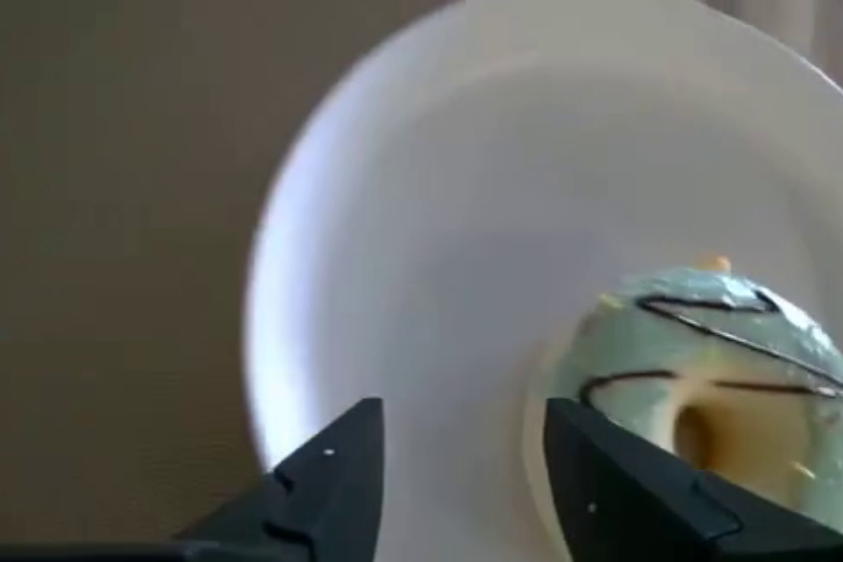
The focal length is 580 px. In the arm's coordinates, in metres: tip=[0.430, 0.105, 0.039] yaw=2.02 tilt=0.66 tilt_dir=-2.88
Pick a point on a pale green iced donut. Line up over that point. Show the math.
Pale green iced donut: pixel (703, 361)
Spot straight below the gripper: (442, 436)
Gap right in the image ≈ 0.050 m
Gap up in the image ≈ 0.014 m
Image right, in the arm's axes = (cos(yaw), sin(yaw)) = (cos(2.02), sin(2.02)) = (-0.434, 0.901)
Image up, in the arm's axes = (-sin(yaw), cos(yaw)) = (-0.901, -0.434)
Move = gap right × image right + gap up × image up = 0.050 × (-0.434, 0.901) + 0.014 × (-0.901, -0.434) = (-0.034, 0.039) m
New position = tip + move = (0.430, 0.105) + (-0.034, 0.039) = (0.396, 0.144) m
Distance to move = √((-0.034)² + 0.039²) = 0.052 m
Lined up already (within 0.02 m)? 0.052 ≥ 0.02, so no
